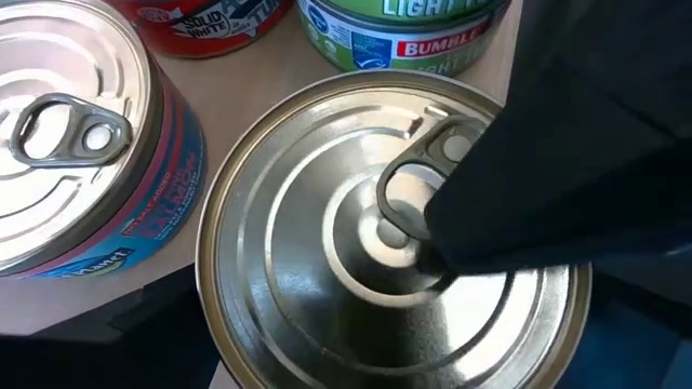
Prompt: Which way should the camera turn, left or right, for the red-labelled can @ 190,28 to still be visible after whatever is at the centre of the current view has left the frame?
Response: Left.

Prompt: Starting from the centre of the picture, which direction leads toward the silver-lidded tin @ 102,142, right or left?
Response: Left.

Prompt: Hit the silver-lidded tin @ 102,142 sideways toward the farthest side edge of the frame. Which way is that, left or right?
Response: Right.

